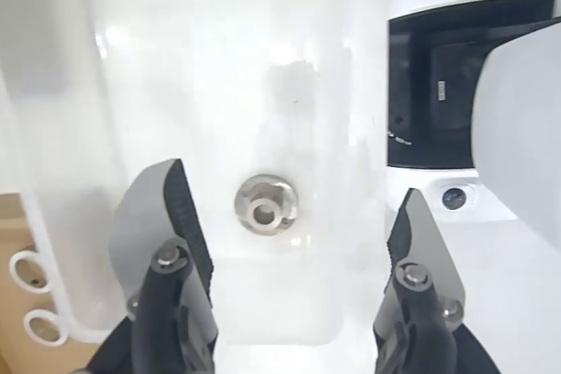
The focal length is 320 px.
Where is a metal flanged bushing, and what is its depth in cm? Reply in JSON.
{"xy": [267, 202], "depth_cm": 28.0}
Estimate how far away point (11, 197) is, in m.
0.290
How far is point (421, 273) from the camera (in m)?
0.088
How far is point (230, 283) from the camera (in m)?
0.324
